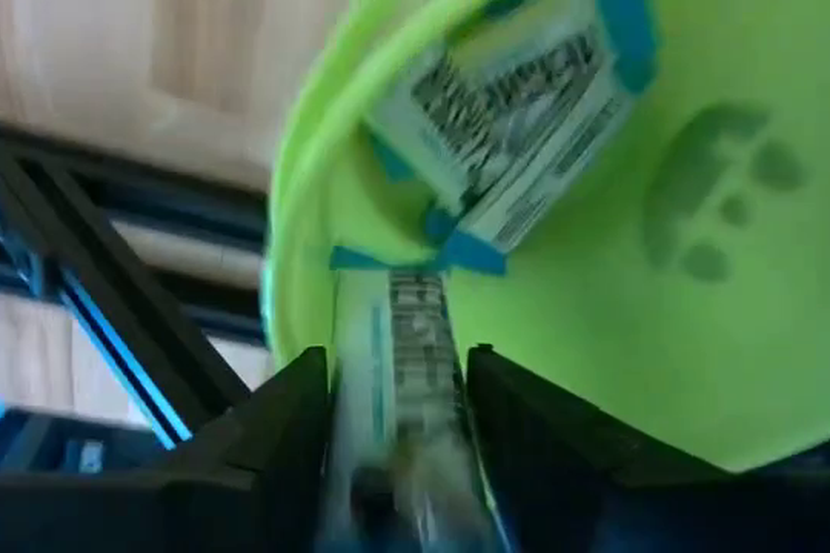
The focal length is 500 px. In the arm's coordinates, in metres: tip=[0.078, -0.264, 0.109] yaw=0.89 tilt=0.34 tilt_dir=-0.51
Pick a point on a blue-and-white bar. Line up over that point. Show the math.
Blue-and-white bar: pixel (398, 346)
Spot straight below the gripper: (362, 151)
Error right in the image: about 0.000 m
Error up in the image: about 0.010 m (as if seen from straight overhead; perspective puts the point's pixel below the landing spot)
Image right, in the arm's axes = (cos(yaw), sin(yaw)) = (cos(0.89), sin(0.89)) = (0.629, 0.777)
Image up, in the arm's axes = (-sin(yaw), cos(yaw)) = (-0.777, 0.629)
Move = error right * image right + error up * image up = 0.000 * (0.629, 0.777) + 0.010 * (-0.777, 0.629) = (-0.008, 0.006) m
Target = tip + move = (0.078, -0.264) + (-0.008, 0.006) = (0.070, -0.258) m
Distance to move = sqrt((-0.008)^2 + 0.006^2) = 0.010 m
Lined up before the move (within 0.02 m)? 0.010 < 0.02, so yes
